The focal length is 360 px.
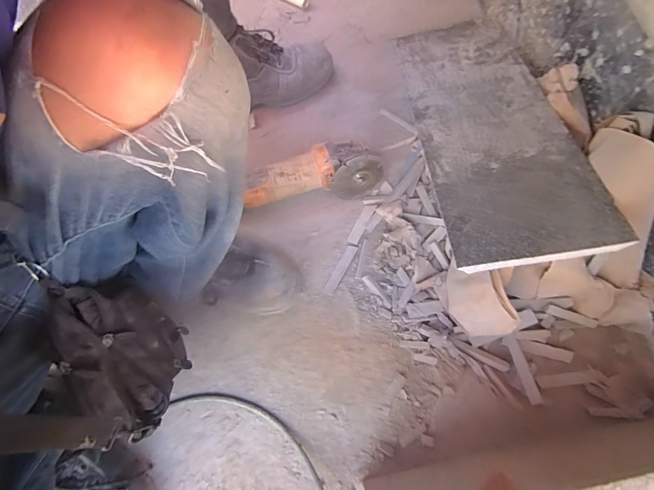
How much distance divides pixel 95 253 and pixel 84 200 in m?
0.092

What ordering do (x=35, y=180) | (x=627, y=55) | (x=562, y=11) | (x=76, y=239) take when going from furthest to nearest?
(x=562, y=11), (x=627, y=55), (x=76, y=239), (x=35, y=180)

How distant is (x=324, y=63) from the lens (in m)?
0.701

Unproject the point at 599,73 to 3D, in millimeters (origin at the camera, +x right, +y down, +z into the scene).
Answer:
(422, -266, 550)

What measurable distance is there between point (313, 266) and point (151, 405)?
326mm

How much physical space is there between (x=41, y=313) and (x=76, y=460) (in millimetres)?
226

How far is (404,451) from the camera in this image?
53.8 cm

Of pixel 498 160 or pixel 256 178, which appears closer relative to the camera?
pixel 498 160

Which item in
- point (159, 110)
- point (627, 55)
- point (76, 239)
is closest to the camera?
point (159, 110)

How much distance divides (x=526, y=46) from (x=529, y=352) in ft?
1.882

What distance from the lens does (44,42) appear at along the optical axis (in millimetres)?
186

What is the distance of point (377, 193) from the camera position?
679 millimetres

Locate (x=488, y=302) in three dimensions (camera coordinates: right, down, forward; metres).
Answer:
(0.216, 0.078, 0.477)

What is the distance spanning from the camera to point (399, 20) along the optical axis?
0.802 meters

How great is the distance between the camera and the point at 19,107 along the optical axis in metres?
0.212

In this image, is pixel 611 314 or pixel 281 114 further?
pixel 281 114

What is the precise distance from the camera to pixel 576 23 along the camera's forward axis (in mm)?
574

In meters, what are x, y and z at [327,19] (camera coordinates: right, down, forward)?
(0.002, -0.518, 0.816)

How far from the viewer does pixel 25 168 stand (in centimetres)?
24.6

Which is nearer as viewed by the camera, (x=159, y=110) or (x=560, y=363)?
(x=159, y=110)

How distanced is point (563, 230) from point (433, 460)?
0.371 m

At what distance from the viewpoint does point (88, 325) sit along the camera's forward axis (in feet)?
1.186

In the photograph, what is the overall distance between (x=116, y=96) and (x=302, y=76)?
57.7cm
